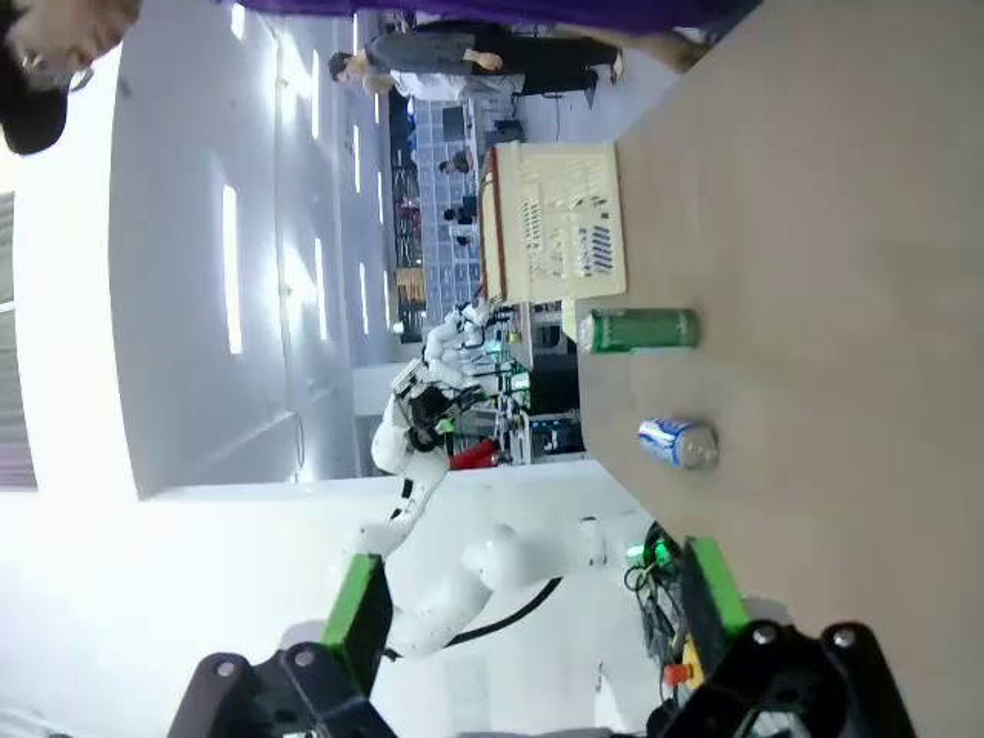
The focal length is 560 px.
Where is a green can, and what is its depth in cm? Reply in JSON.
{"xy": [609, 331], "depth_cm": 61.2}
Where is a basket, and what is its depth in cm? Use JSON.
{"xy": [551, 214], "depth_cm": 80.0}
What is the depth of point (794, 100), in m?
0.384
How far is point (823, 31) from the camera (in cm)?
31.1
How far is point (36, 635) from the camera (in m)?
1.561
